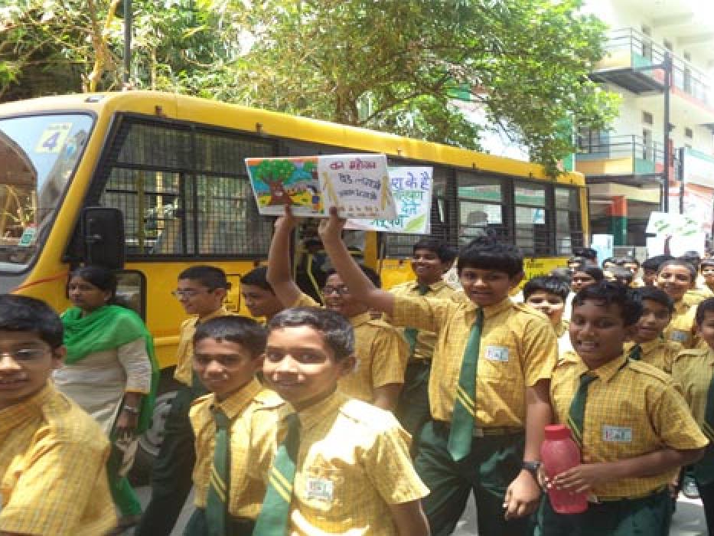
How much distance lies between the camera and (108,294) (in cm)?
400

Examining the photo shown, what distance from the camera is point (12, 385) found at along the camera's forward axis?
1975 millimetres

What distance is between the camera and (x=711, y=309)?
3364mm

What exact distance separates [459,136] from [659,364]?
874cm

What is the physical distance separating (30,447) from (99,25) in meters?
9.45

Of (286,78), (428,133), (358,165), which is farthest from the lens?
(428,133)

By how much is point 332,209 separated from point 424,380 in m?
1.61

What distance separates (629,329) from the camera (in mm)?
2786

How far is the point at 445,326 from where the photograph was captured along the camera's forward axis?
321cm

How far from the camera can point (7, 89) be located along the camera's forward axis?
12607mm

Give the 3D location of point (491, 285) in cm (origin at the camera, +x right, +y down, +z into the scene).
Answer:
(52, 7, 304)

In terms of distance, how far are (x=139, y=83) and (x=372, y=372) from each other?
329 inches

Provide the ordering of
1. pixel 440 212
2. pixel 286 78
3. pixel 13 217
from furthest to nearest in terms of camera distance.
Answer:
pixel 286 78, pixel 440 212, pixel 13 217

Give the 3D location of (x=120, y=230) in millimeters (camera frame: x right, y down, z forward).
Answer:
(-1304, -209, 4410)

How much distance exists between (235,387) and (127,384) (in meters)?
1.56

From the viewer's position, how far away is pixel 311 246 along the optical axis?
6231 millimetres

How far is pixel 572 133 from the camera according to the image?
11.4m

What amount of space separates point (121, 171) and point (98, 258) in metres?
0.89

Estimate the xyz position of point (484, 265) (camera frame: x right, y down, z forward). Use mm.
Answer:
(492, -10, 3054)

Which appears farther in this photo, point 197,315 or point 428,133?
point 428,133

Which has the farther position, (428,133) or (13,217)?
(428,133)

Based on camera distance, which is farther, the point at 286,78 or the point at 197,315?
the point at 286,78

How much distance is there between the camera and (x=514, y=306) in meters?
3.11
